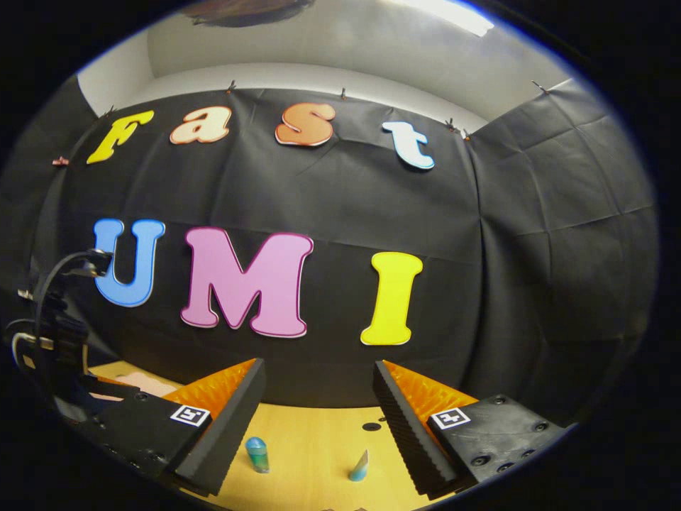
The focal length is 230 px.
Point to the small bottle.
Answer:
(257, 454)

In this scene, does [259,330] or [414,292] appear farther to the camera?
[414,292]

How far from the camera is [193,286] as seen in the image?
50.9 cm

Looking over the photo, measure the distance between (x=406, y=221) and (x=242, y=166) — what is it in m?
0.535

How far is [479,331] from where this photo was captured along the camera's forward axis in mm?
658

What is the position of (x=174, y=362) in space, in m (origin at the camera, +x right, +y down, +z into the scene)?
(-0.515, 0.382, 0.493)

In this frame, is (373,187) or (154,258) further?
(373,187)

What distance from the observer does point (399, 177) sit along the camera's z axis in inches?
27.95

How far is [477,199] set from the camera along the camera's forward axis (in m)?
0.788

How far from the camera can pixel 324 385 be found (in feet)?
1.891

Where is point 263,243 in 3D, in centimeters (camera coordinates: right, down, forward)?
(-19.9, -3.8, 56.4)

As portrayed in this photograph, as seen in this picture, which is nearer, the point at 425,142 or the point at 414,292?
the point at 414,292

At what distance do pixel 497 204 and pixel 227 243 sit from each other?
0.948 meters

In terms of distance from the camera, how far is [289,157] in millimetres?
641

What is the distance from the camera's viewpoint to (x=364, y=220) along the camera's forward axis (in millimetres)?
642

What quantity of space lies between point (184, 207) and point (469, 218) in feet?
3.133

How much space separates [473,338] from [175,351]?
1.000 metres

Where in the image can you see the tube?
[359,466]

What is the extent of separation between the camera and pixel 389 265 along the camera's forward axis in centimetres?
63.0
